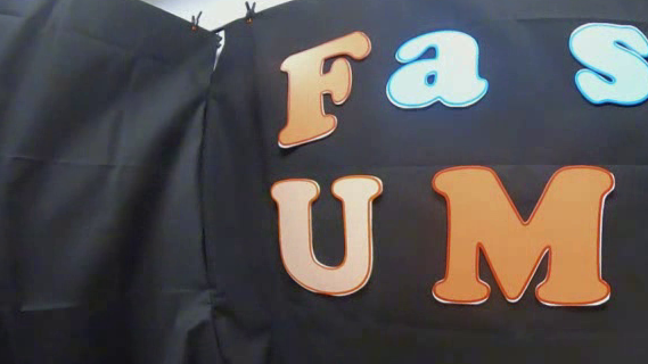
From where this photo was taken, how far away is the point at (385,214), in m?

It's roughly 0.761 metres from the lens.

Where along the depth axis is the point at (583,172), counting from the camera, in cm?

That's 55.9 centimetres.

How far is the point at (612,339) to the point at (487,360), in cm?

Best guess: 25.7 centimetres.

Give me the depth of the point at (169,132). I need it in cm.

Roughly 101.5 centimetres.

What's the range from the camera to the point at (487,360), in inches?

Looks like 23.7 inches.

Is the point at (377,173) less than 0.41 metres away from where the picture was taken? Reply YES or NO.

NO

